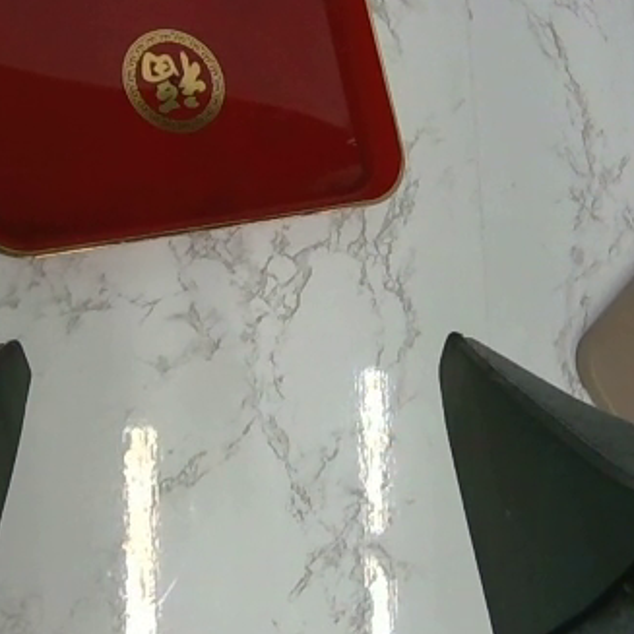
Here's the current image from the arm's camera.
### In 3D, how far are the fingertips from the red tray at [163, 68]?
Roughly 10.7 inches.

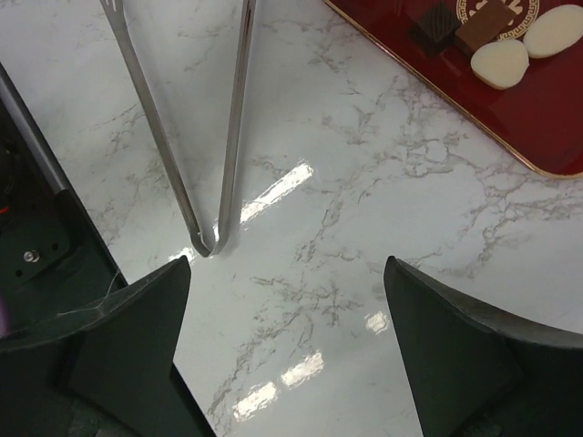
### In 3D, how far are the fingertips from the chocolate at [493, 17]?
Roughly 9.0 inches.

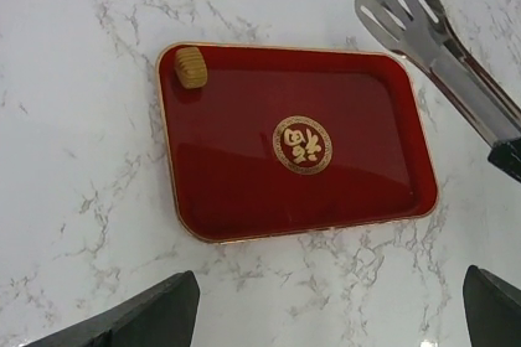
### In 3D, how far are the fingertips from the red tray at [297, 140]?
Roughly 11.6 inches.

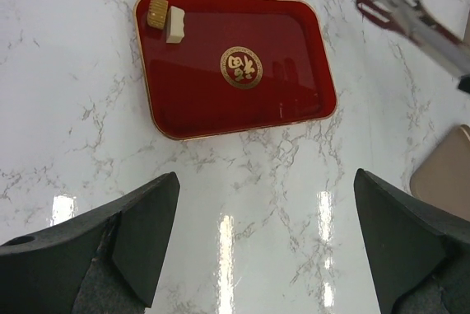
### In 3D, how far are the fingertips from the red tray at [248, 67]?
Roughly 11.0 inches.

